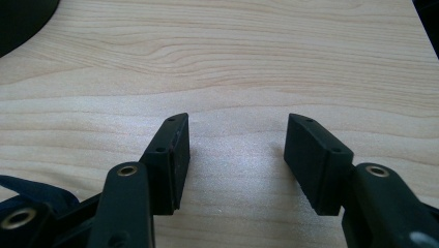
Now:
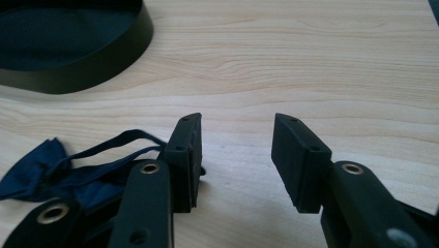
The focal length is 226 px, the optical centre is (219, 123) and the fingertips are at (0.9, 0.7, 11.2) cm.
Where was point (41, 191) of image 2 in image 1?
out of view
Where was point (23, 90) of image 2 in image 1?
out of view
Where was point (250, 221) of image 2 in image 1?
out of view
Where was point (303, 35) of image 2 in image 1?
[266, 14]
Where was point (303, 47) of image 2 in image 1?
[266, 29]
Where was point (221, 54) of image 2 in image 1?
[156, 35]
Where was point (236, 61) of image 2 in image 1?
[177, 46]
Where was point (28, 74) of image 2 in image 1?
out of view
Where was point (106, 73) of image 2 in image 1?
out of view
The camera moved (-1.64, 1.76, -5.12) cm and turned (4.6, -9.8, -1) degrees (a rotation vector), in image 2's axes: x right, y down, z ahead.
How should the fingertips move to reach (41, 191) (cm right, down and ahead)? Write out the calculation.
Same point in image 1: out of view, so can't triangulate
Estimated depth: about 14.1 cm
Right of the camera = (x - centre x) * depth / focal length = (41 - 219) * 14.1 / 226 = -11.1 cm
Down from the camera = (y - centre y) * depth / focal length = (191 - 123) * 14.1 / 226 = 4.2 cm
Offset = (right, down, depth) - fingertips = (-11.1, 4.2, 14.1) - (0.9, 0.7, 11.2) = (-12.0, 3.5, 2.9) cm
Between the fingers? no
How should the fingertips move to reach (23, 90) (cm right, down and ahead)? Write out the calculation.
Same point in image 1: out of view, so can't triangulate
Estimated depth: about 22.5 cm
Right of the camera: about -19.7 cm
Down from the camera: about -3.4 cm
Offset = (right, down, depth) - fingertips = (-19.7, -3.4, 22.5) - (0.9, 0.7, 11.2) = (-20.6, -4.1, 11.3) cm
Between the fingers? no
